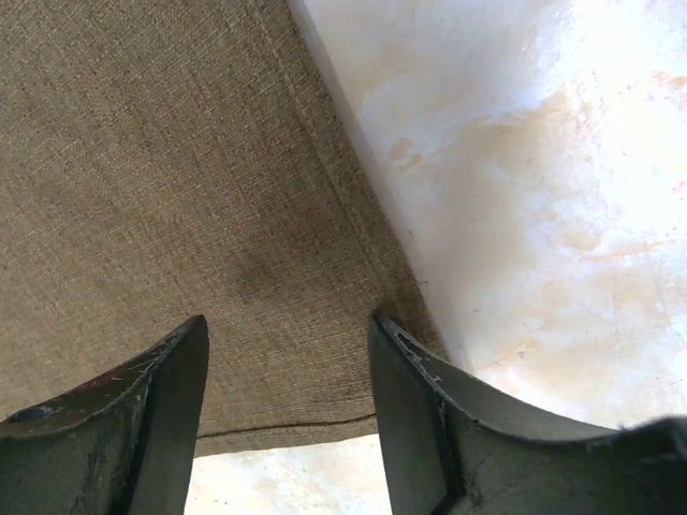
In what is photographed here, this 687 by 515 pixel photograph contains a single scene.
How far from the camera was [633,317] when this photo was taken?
0.13 m

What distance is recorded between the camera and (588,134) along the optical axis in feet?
0.37

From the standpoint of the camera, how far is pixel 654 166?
11.4 cm

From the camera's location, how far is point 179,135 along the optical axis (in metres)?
0.14

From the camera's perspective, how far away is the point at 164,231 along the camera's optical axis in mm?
158

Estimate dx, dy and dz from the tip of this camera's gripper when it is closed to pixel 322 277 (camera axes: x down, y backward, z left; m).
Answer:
(-0.015, -0.002, -0.011)

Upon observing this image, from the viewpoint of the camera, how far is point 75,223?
167 millimetres

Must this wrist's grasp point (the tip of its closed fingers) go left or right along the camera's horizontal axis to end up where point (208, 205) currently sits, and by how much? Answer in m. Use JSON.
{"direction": "left", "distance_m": 0.026}

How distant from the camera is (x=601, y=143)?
0.11 metres

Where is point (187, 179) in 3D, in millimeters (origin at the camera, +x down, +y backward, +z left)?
(-25, -147, 51)

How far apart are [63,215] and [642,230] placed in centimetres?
18.6

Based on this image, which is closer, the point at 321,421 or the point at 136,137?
the point at 136,137

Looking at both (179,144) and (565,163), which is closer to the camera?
(565,163)

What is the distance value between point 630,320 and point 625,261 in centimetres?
1.8

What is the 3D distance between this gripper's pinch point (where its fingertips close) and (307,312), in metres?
0.01

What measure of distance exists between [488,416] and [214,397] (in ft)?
0.47

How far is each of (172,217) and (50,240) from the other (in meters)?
0.06

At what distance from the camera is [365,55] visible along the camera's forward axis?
0.12 meters

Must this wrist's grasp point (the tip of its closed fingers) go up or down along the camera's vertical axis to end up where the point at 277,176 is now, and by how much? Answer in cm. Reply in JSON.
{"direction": "up", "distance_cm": 4.6}

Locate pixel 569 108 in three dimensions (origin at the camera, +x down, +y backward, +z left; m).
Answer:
(-0.035, -0.113, -0.052)

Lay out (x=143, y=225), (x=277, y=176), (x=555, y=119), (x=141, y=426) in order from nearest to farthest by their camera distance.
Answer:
(x=141, y=426) → (x=555, y=119) → (x=277, y=176) → (x=143, y=225)

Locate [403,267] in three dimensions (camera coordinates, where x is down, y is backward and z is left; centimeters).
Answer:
(0.3, -14.1, -1.7)

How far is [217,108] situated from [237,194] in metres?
0.03

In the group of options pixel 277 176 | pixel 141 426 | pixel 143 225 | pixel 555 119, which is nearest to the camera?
pixel 141 426

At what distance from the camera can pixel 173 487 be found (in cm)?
10.1

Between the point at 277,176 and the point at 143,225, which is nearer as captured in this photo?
the point at 277,176
